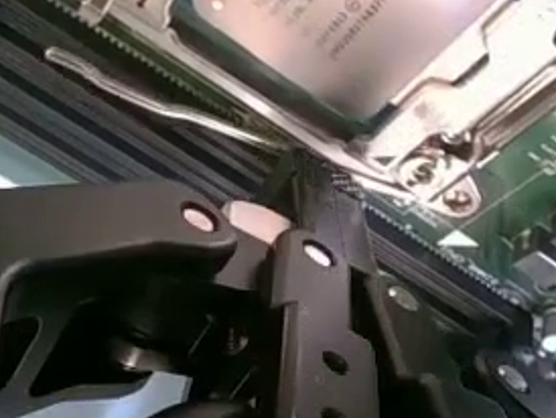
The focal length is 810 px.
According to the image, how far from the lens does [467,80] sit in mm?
134

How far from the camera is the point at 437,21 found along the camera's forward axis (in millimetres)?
127

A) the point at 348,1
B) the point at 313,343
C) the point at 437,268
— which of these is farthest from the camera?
the point at 437,268

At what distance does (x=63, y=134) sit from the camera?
173mm

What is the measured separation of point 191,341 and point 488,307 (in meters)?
0.089

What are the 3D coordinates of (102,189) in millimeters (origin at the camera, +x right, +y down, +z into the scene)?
(-23, -2, 106)

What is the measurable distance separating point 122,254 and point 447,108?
68 millimetres

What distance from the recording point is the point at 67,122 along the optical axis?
0.559ft

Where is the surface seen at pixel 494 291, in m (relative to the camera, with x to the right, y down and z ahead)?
(0.049, 0.019, 0.180)

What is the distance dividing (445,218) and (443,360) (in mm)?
59

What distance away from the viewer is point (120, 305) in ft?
0.337

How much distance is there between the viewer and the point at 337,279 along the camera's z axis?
0.379ft

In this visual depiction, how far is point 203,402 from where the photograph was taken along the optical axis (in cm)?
8.6

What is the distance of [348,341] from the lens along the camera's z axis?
98 millimetres

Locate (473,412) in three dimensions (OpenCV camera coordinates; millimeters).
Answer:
(23, 25, 96)

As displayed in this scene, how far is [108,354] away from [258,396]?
0.026 metres

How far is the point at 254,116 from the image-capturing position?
0.519 ft

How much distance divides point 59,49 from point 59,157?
3.0 centimetres

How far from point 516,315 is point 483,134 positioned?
5.5 centimetres

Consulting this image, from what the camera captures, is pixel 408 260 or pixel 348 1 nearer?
pixel 348 1

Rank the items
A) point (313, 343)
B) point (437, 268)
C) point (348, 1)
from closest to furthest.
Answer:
point (313, 343) → point (348, 1) → point (437, 268)

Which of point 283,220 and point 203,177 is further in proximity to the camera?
point 203,177
